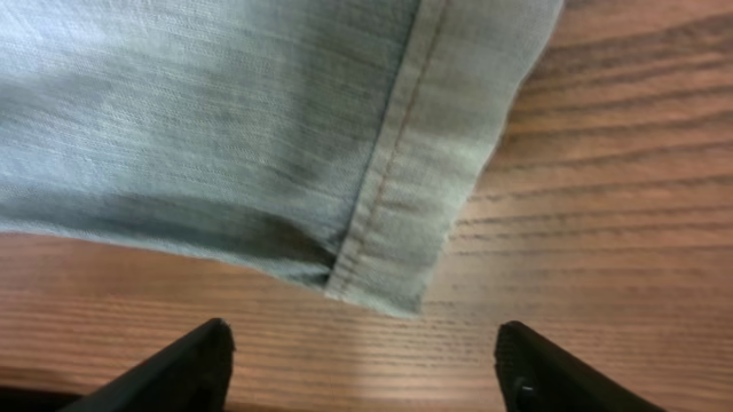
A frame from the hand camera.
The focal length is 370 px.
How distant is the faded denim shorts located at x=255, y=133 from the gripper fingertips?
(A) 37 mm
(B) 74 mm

B

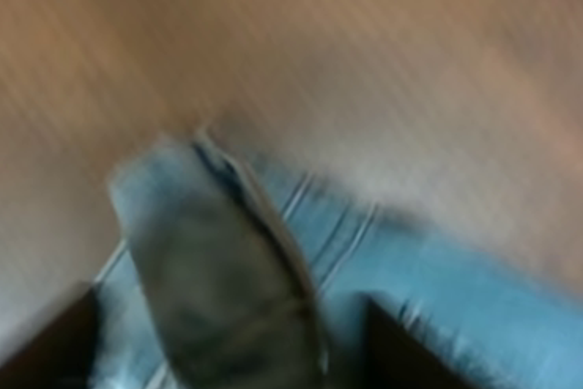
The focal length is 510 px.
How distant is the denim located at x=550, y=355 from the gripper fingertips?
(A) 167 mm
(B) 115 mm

A

